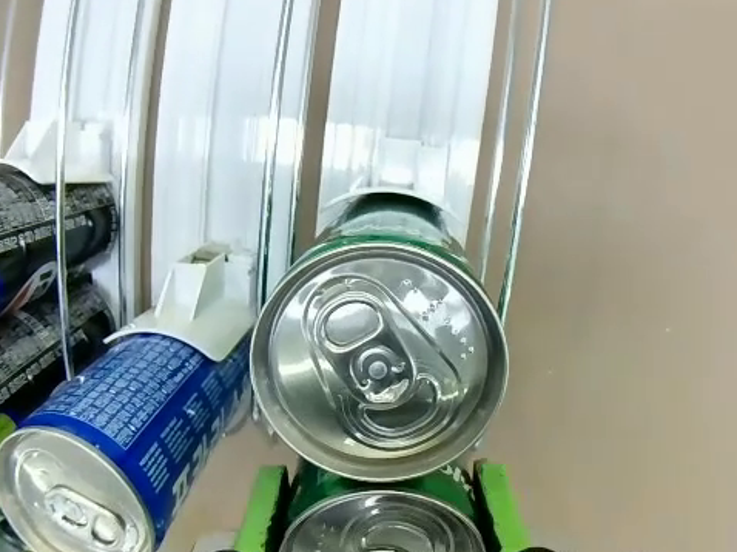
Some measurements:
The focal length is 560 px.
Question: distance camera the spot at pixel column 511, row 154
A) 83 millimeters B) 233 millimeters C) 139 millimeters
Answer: B)

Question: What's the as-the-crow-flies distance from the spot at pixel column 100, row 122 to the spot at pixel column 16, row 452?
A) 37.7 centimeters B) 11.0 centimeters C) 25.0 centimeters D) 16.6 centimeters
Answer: D)

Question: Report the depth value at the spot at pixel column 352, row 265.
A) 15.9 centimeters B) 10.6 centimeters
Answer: B)

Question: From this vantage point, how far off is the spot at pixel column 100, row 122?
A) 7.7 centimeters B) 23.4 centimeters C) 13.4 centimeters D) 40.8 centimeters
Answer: B)

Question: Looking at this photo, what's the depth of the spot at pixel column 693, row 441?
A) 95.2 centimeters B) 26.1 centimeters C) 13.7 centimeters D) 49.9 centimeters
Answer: B)

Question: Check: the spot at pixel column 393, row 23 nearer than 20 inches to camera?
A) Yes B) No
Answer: A)

